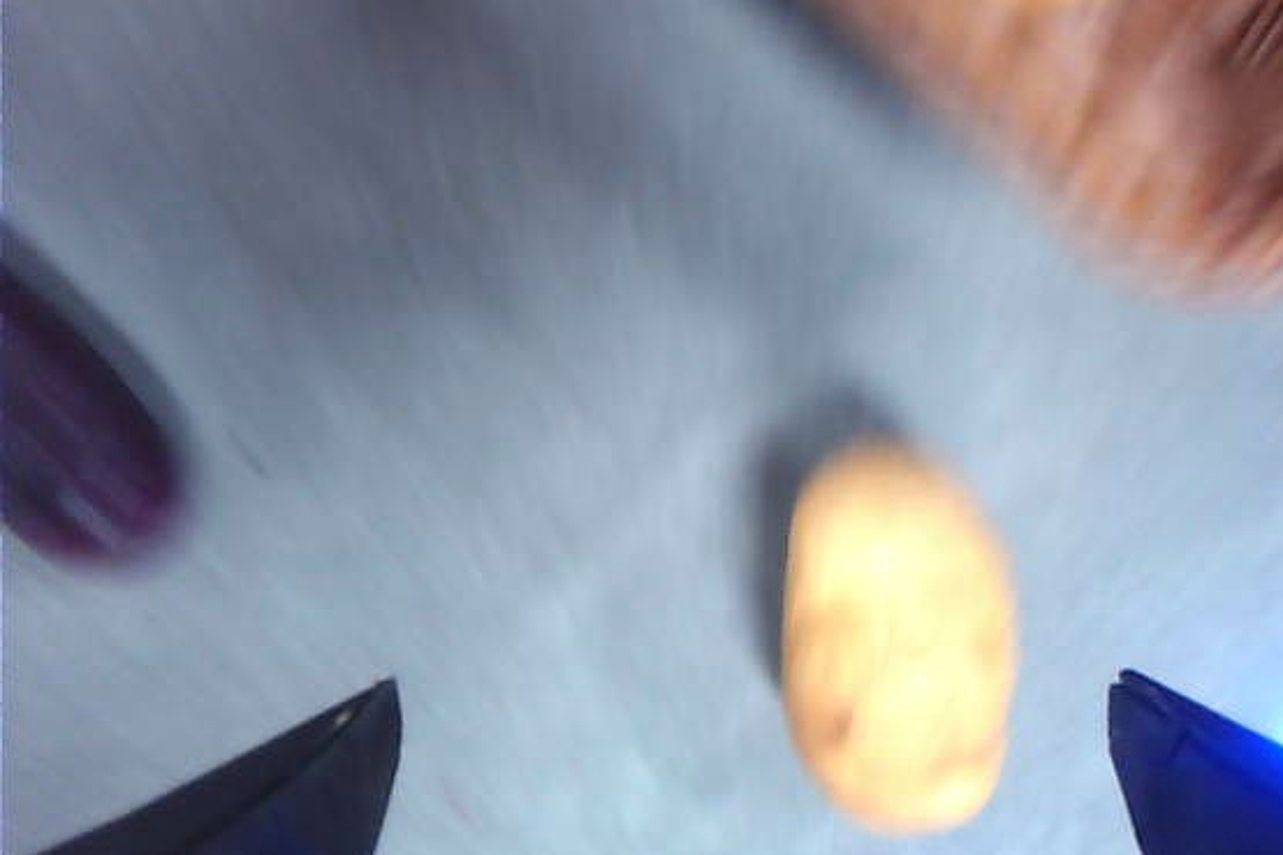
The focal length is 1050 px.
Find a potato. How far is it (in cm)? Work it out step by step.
Location: (897, 638)
Edge pixels: (784, 633), (1015, 644)
Apparent size = √((1015 − 784)² + (644 − 633)²) = 231 px
Physical size ≈ 5.7 cm
Depth = focal length × physical size ÷ apparent size = 1050 × 5.7 ÷ 231 = 25.9 cm
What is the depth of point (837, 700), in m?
0.24
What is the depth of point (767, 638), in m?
0.29
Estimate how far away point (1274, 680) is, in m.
0.30
